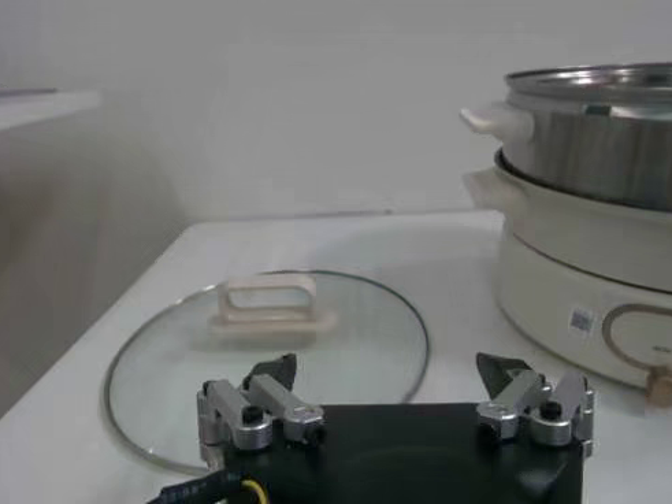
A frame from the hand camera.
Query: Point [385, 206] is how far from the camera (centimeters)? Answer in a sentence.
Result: In camera coordinates, point [385, 206] has a depth of 72.0 centimeters.
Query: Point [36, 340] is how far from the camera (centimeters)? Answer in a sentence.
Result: In camera coordinates, point [36, 340] has a depth of 85.5 centimeters.
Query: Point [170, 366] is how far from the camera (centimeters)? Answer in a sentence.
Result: In camera coordinates, point [170, 366] has a depth of 40.6 centimeters.
